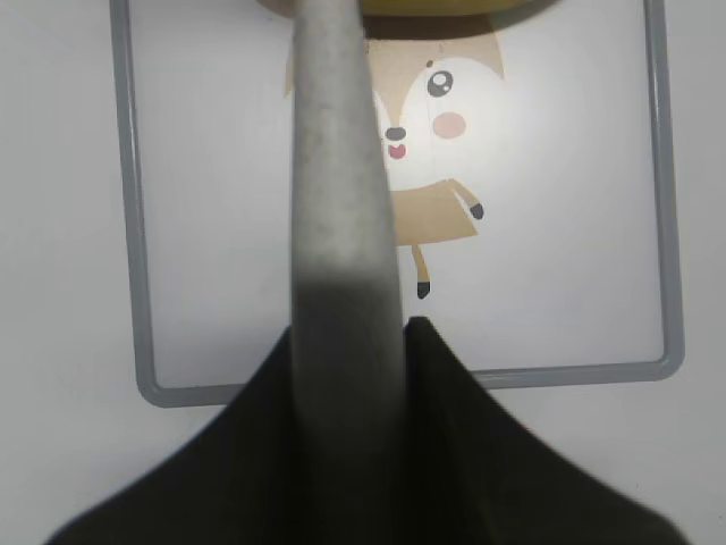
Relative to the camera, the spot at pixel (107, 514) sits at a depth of 59 millimeters.
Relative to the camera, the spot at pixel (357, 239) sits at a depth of 80 millimeters.
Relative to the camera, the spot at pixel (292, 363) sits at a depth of 95 millimeters.
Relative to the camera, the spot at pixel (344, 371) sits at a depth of 81 millimeters.
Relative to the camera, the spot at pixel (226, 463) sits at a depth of 70 millimeters.
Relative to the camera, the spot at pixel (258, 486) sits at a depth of 65 millimeters.
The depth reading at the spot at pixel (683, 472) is 231 millimeters.
